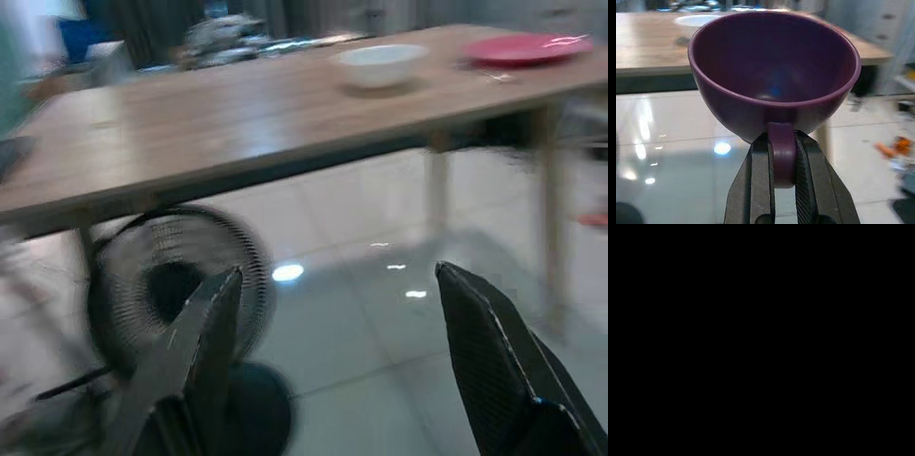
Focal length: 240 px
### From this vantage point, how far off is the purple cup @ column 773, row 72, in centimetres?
17.5 centimetres

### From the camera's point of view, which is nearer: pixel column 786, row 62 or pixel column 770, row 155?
pixel column 770, row 155

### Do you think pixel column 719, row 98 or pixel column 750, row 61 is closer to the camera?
pixel column 719, row 98

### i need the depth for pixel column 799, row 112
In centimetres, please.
10.1 centimetres

